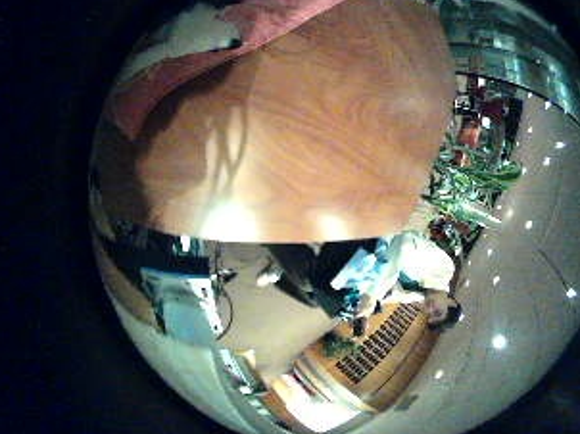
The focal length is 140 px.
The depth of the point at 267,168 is 0.125 m.
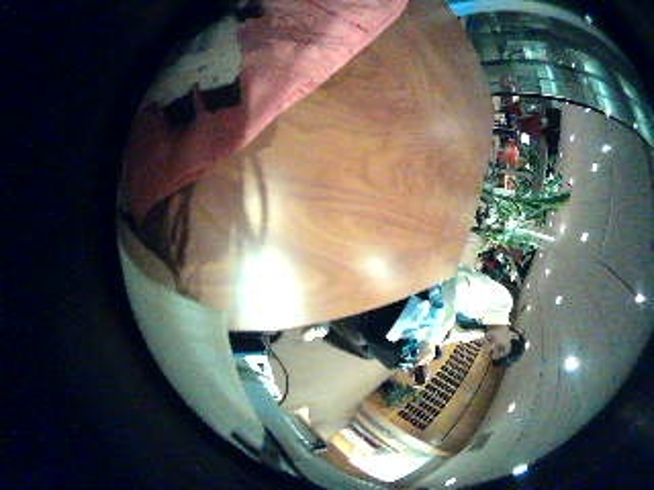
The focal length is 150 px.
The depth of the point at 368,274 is 0.161 m.
